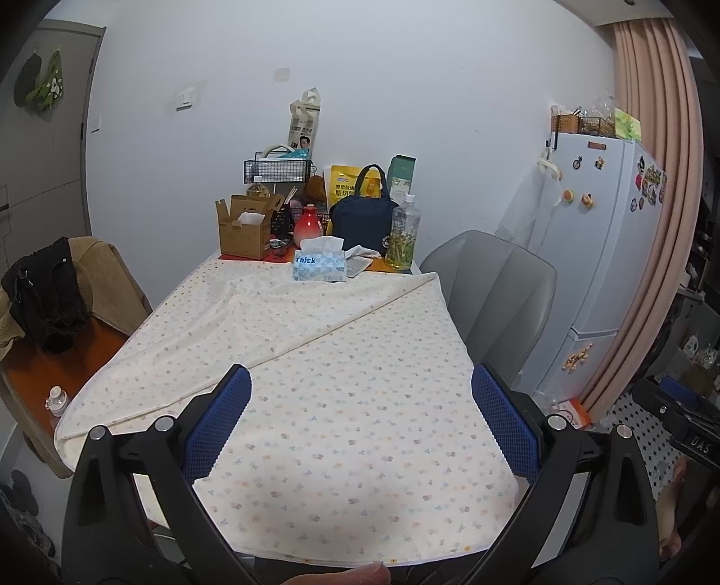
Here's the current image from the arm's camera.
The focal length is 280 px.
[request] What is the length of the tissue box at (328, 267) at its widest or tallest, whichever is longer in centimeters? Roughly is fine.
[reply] About 13 centimetres
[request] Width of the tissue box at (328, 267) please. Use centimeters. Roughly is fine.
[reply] About 8 centimetres
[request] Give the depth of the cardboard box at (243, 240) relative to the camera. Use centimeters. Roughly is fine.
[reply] About 78 centimetres
